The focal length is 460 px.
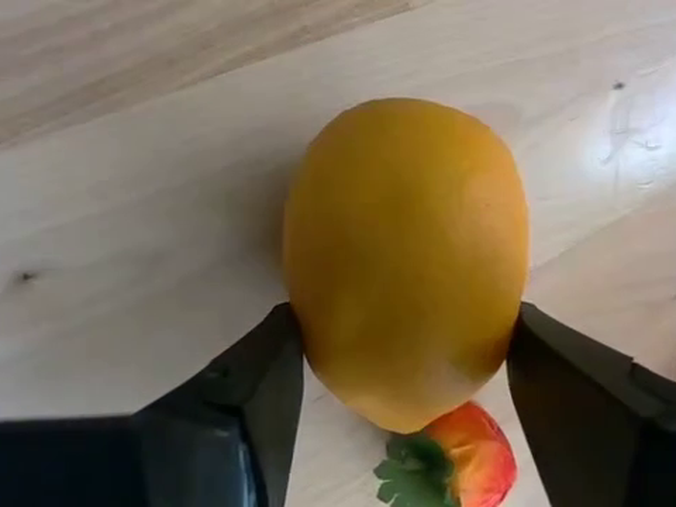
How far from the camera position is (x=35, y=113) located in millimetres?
118

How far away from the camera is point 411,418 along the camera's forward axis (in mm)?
98

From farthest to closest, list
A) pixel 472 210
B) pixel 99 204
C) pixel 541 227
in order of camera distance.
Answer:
pixel 541 227 > pixel 99 204 > pixel 472 210

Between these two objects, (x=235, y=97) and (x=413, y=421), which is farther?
(x=235, y=97)

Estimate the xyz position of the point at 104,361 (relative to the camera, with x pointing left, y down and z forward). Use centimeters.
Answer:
(6.1, 2.8, 12.3)

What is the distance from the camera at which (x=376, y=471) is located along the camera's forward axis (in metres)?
0.14

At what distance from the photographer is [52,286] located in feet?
0.39

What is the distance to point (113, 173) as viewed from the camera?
12.2 cm

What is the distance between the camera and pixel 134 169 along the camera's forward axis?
12.4 cm

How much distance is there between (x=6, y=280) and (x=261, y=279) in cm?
6.3

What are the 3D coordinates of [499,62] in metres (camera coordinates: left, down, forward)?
(-0.055, -0.065, 0.155)

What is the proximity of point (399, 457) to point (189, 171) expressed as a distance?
101 mm

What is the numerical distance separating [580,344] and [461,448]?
2.17 inches

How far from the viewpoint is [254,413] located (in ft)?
0.21

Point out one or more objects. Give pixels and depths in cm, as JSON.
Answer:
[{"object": "small strawberry", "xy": [461, 454], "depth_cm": 12.2}, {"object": "yellow-orange fruit", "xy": [407, 254], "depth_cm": 8.3}, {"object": "wooden table", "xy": [73, 241], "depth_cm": 12.0}]

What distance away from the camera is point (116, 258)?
0.404 feet

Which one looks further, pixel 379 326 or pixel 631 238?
pixel 631 238
